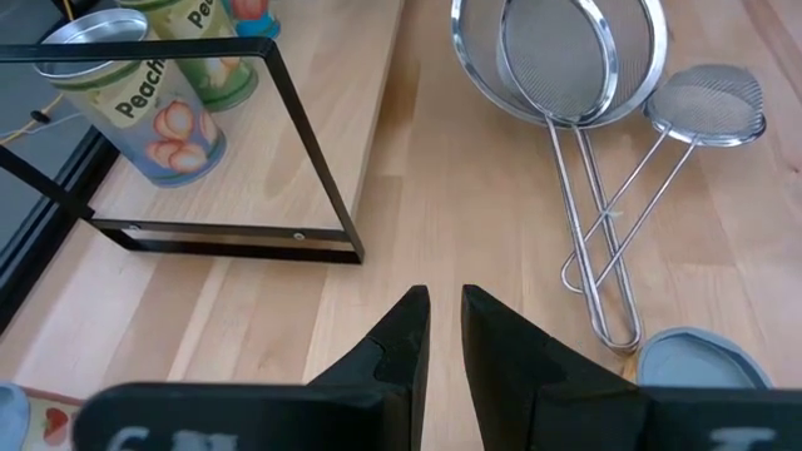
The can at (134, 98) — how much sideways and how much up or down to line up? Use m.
left: 0.177 / up: 0.047
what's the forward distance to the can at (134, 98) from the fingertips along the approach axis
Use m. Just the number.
0.162
